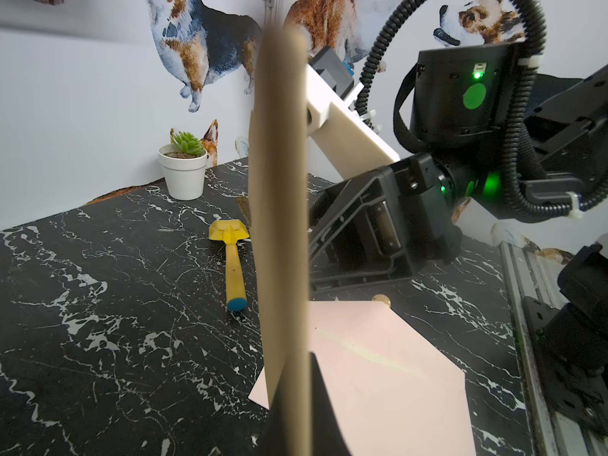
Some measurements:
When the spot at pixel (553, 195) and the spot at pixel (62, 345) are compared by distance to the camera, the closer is the spot at pixel (553, 195).
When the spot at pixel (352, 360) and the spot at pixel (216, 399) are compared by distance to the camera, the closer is the spot at pixel (216, 399).
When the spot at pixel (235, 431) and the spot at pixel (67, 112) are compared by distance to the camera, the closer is the spot at pixel (235, 431).
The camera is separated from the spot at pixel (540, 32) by 13.2 cm.
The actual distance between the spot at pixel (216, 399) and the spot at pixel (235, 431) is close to 3.2 cm.
